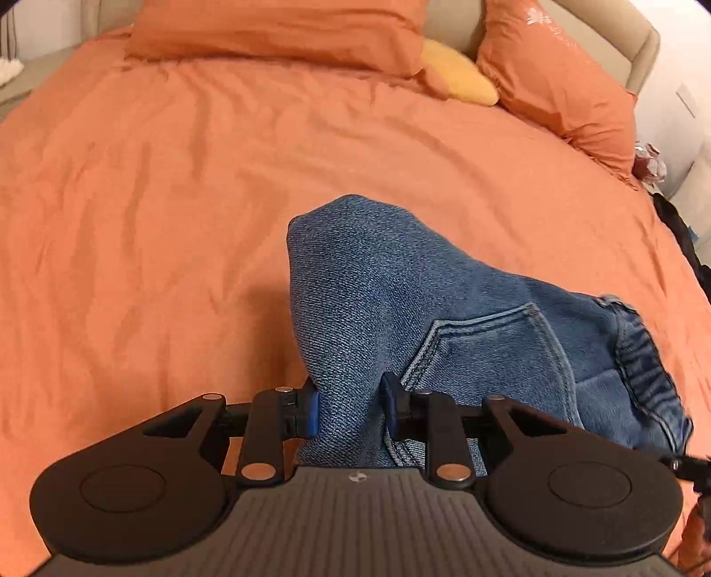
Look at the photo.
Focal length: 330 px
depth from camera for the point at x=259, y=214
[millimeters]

About 303 millimeters.

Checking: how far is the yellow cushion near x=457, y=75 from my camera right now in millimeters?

About 603 millimeters.

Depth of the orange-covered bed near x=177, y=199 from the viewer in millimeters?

About 283 millimeters.

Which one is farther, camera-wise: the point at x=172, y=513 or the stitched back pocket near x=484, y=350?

The stitched back pocket near x=484, y=350.

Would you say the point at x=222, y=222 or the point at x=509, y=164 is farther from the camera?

The point at x=509, y=164.

